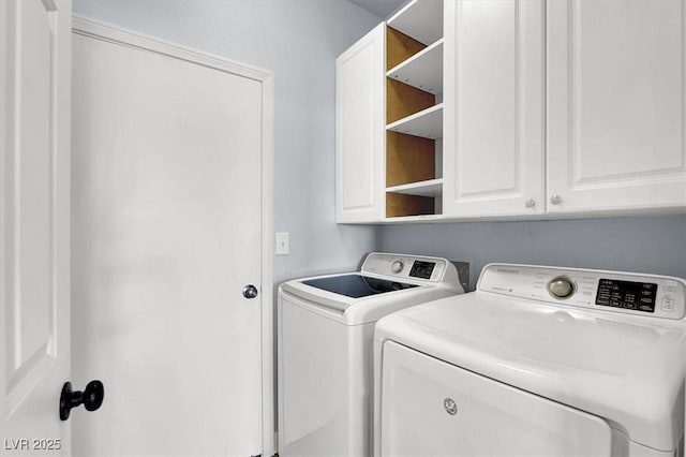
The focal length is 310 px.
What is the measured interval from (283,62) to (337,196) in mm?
843

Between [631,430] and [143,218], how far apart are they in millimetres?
1728

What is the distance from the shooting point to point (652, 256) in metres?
1.13

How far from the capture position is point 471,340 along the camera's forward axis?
0.89 metres

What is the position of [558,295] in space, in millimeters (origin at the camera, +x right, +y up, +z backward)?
(826, -256, -1203)

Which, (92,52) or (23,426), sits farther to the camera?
(92,52)

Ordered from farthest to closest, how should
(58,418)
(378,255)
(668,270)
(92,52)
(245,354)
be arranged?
1. (378,255)
2. (245,354)
3. (92,52)
4. (668,270)
5. (58,418)

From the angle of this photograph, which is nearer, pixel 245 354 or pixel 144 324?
pixel 144 324

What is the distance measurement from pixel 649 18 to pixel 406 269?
133 centimetres

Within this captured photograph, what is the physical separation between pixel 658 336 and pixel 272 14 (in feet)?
7.19

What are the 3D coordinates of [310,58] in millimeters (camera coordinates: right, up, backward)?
(-200, 1039, -1925)

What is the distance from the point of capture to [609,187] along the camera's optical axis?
918 mm

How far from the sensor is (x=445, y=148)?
136cm

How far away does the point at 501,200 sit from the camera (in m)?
1.18

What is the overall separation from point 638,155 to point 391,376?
3.12ft

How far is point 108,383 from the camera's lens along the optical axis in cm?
137

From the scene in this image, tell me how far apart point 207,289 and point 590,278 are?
1.67 m

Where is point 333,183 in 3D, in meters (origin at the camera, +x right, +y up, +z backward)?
(-0.06, 0.29, -2.03)

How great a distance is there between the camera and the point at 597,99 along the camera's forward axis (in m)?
0.94

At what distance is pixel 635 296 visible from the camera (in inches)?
41.7

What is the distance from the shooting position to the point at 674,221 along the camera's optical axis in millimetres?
1091

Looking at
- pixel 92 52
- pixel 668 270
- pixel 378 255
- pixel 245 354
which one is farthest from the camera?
pixel 378 255

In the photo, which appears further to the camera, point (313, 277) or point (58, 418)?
point (313, 277)
